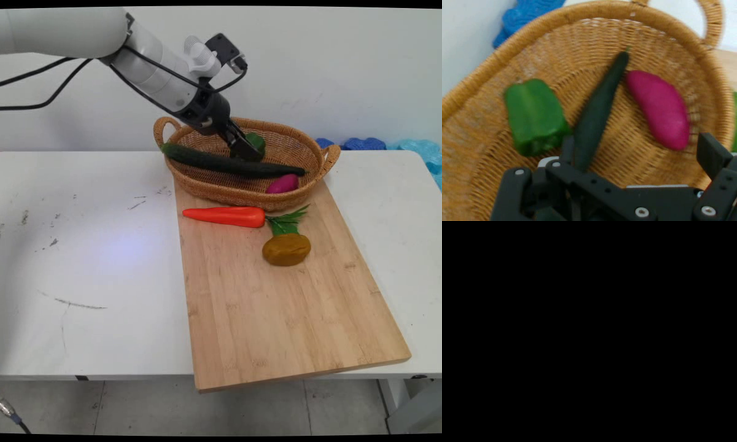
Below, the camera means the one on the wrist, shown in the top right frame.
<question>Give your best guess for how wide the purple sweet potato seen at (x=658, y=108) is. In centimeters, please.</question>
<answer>4.5 cm</answer>
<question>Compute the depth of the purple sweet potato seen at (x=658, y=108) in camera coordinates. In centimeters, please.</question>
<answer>30.2 cm</answer>
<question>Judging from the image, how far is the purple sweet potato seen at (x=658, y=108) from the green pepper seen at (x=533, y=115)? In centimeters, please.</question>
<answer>13.4 cm</answer>
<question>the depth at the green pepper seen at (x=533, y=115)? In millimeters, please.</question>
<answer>290 mm</answer>
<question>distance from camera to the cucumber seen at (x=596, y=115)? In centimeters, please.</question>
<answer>31.4 cm</answer>
